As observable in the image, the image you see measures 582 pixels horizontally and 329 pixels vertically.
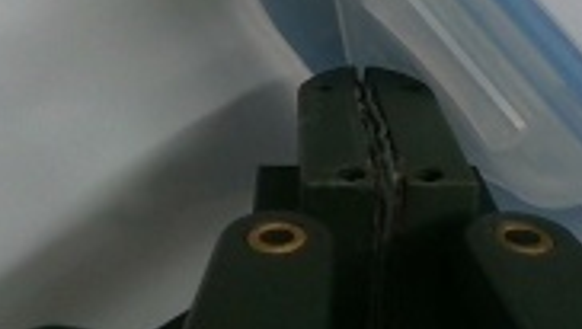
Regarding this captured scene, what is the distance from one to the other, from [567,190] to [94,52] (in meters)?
0.080

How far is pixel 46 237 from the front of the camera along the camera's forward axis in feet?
0.350

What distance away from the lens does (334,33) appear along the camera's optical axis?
0.124 meters

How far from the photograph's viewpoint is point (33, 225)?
0.350 ft

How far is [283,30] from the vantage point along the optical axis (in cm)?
13.6

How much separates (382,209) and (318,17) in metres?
0.067

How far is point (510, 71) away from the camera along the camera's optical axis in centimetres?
9.3

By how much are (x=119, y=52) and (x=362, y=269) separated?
0.070 m

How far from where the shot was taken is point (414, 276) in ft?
0.233

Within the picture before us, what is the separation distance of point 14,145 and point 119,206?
0.75 inches

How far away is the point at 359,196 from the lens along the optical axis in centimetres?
6.9

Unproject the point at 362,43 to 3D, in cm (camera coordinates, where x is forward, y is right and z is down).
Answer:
(10.8, 1.1, -1.9)

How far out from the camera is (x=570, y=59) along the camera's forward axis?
3.63 inches

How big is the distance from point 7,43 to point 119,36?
0.019 m

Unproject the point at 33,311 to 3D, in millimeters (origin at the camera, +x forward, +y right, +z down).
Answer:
(103, -37, 21)

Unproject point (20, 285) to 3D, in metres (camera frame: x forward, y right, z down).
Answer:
(0.103, -0.039, 0.018)

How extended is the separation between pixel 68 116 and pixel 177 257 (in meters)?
0.029

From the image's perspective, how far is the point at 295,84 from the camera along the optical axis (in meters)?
0.133
